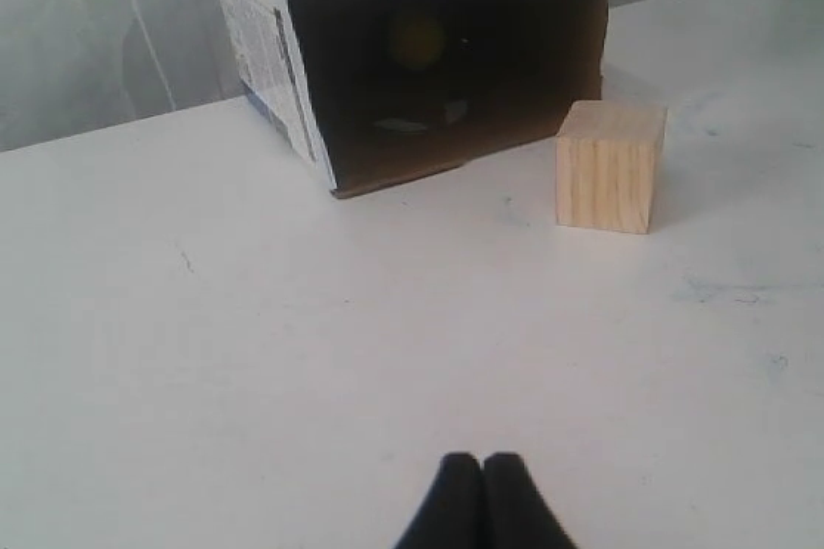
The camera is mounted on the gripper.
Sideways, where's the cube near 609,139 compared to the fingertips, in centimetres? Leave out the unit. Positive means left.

-8.1

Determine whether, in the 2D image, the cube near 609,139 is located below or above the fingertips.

above

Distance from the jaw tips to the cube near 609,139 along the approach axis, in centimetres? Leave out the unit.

33.9

